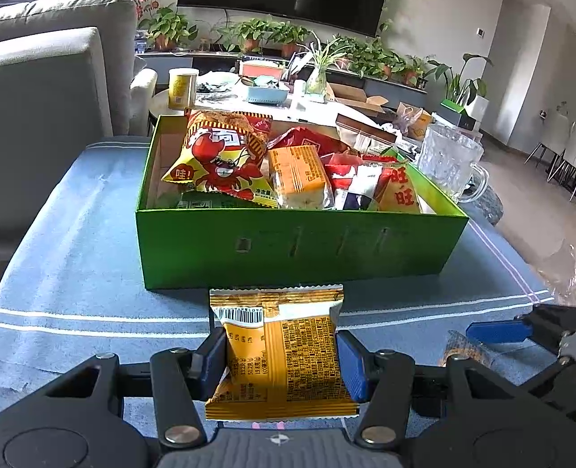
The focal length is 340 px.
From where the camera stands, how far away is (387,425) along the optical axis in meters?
0.061

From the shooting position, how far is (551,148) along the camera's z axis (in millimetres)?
3299

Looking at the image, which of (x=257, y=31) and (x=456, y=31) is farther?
(x=456, y=31)

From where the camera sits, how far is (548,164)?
370.1cm

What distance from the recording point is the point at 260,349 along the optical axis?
0.137 m

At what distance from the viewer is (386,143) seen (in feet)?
1.249

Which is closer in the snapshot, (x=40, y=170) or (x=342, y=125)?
(x=342, y=125)

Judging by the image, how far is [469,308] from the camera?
28.2cm

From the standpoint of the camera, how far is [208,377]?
0.098 metres

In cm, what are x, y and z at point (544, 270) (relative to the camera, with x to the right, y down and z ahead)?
(45.8, 5.5, 46.7)

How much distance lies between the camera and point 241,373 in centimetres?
13.1

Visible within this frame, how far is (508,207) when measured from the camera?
212.0 cm

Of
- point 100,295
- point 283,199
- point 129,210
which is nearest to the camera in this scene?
point 100,295

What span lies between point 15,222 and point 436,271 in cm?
89.9

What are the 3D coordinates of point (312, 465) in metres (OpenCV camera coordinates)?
(0.005, 0.041, 0.049)

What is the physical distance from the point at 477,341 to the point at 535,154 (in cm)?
504.5

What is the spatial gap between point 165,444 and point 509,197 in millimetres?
2906

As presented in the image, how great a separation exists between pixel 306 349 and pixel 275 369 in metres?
0.016

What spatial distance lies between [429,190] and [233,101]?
2.901 ft

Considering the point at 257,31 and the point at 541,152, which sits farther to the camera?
the point at 541,152

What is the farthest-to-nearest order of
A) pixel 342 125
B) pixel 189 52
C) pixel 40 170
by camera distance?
1. pixel 189 52
2. pixel 40 170
3. pixel 342 125

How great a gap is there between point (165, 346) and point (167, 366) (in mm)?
125

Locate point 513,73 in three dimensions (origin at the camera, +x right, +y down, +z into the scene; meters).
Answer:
(2.923, -2.144, 3.259)
